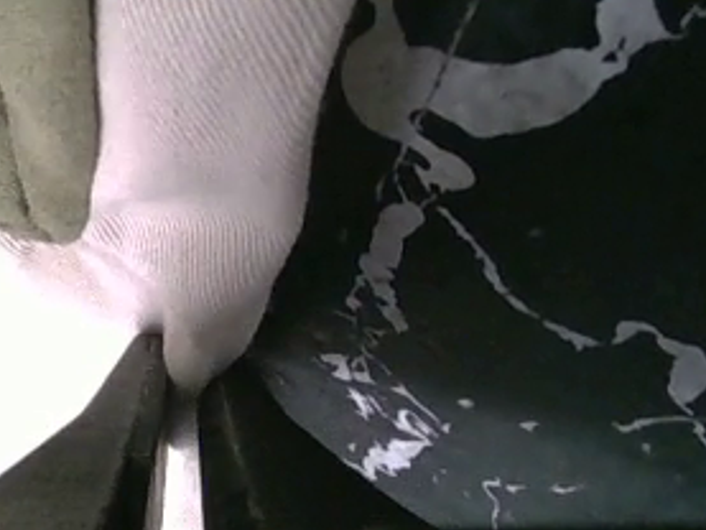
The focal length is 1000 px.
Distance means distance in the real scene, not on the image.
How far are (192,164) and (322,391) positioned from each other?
0.210 ft

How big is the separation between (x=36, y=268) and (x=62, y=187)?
0.034m

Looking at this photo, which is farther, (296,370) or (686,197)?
(296,370)

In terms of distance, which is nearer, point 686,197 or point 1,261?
point 686,197

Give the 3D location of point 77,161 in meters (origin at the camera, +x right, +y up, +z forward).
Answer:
(-0.028, 0.010, 0.098)

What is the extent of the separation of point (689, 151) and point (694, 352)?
0.027 metres

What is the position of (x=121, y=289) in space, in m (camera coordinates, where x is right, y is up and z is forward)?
(-0.030, -0.003, 0.126)

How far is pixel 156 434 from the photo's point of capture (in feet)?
0.327

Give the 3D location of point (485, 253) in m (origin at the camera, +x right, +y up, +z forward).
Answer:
(0.013, 0.001, 0.105)

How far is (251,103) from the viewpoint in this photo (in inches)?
3.43

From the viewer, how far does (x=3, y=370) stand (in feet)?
0.551

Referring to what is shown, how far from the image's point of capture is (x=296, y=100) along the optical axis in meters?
0.087

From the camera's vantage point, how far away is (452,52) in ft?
0.279

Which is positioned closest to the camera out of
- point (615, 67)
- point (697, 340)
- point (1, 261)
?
point (615, 67)

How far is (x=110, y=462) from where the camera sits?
9.1cm

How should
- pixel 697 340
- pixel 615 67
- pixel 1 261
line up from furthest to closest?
pixel 1 261 > pixel 697 340 > pixel 615 67

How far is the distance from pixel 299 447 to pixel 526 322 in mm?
29

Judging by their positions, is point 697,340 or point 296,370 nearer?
point 697,340

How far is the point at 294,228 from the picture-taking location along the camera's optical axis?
10.8cm

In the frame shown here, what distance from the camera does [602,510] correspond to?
0.449 feet

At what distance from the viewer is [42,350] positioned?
15.7 centimetres

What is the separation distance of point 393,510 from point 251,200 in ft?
0.110
